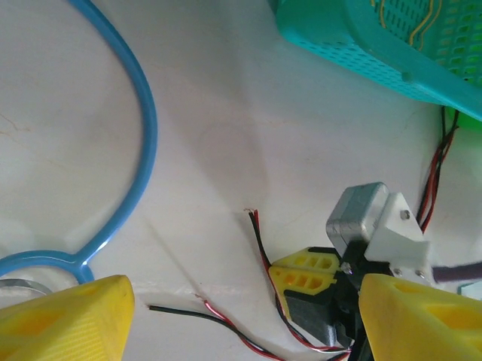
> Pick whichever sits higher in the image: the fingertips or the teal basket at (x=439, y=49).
The teal basket at (x=439, y=49)
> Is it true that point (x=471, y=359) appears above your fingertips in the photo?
No
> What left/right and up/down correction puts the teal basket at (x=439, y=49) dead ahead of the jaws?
Right: 203 mm; up: 63 mm
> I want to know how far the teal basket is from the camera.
Around 306 mm
